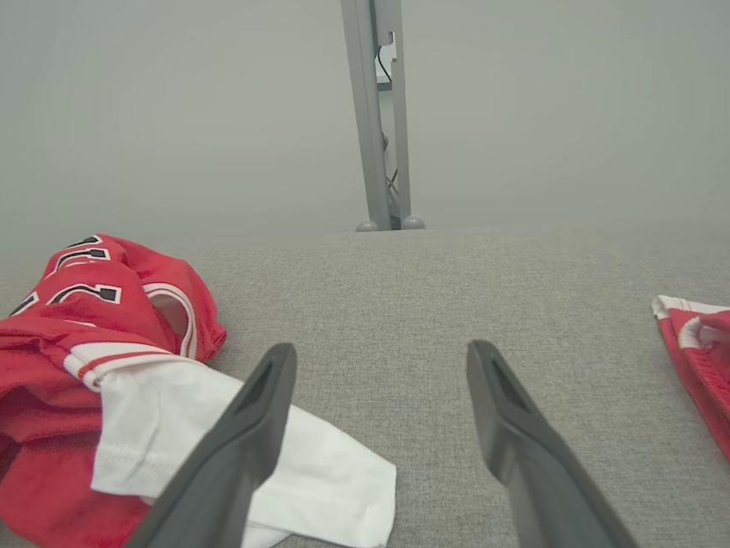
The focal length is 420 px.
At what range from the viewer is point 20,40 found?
60.9 centimetres

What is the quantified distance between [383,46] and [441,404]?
1.713 feet

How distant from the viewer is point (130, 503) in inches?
6.58

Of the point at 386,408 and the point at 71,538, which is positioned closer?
the point at 71,538

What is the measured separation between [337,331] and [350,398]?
2.39 inches

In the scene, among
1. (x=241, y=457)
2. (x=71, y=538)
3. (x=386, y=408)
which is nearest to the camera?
(x=241, y=457)

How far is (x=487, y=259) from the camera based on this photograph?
1.161 ft

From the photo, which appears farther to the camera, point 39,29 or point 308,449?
point 39,29

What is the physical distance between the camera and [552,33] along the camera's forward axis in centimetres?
55.5

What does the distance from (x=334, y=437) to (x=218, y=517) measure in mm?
135

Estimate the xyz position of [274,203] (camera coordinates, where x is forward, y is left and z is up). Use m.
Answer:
(0.714, 0.148, 0.114)

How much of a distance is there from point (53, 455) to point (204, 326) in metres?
0.101

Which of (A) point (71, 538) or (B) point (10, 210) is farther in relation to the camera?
(B) point (10, 210)

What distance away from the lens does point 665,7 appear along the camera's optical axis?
524mm

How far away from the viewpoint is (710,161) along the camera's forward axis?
1.992 feet

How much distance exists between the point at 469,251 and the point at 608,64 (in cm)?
39.0

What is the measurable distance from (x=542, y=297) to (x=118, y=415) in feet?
0.863

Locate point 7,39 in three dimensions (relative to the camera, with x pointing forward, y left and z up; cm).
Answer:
(60.9, 49.4, 32.4)

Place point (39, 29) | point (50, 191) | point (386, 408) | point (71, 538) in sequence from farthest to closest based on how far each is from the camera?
point (50, 191), point (39, 29), point (386, 408), point (71, 538)

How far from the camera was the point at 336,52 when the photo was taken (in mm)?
596

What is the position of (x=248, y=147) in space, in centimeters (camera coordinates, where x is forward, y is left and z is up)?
(66.9, 17.6, 19.0)

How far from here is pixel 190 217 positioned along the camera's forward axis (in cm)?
73.7

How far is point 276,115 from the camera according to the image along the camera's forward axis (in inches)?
25.29
